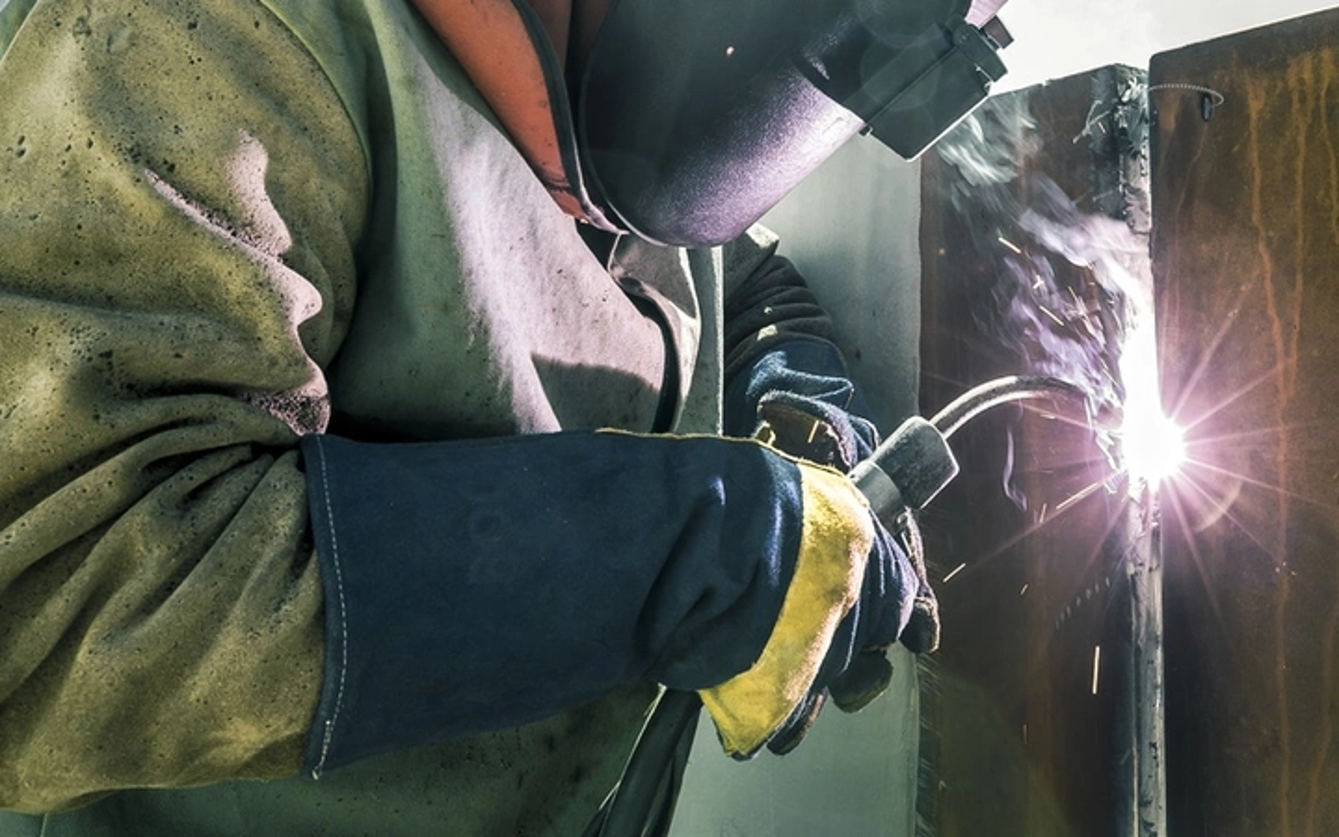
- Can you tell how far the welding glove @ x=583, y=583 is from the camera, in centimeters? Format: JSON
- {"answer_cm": 72.1}
